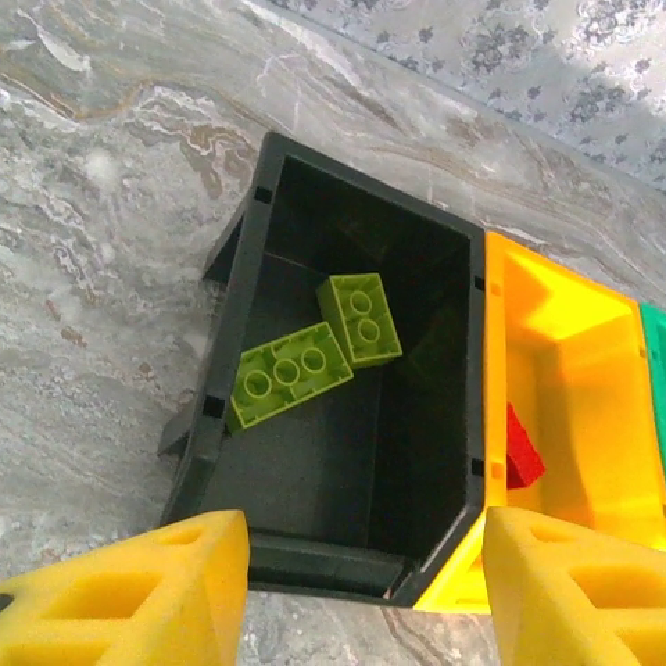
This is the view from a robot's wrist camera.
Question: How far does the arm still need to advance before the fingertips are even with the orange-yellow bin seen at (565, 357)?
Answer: roughly 25 centimetres

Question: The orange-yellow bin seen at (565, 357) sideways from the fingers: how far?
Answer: 13 centimetres to the right

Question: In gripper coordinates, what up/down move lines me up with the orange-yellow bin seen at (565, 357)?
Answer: 10 centimetres down

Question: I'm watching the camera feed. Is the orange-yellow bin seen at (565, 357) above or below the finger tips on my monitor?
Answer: above

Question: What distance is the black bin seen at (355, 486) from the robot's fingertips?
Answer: roughly 19 centimetres

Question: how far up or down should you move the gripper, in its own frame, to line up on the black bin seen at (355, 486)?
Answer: 12 centimetres down

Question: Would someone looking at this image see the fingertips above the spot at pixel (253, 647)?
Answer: yes

